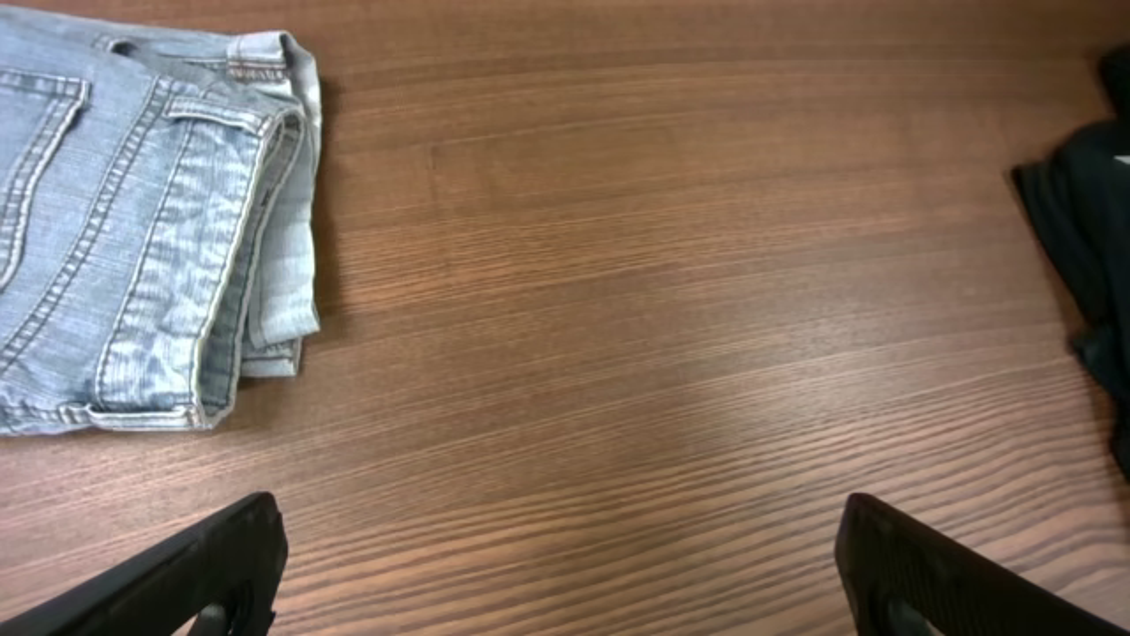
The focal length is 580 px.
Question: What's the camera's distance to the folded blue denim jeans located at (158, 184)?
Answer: 27.0 centimeters

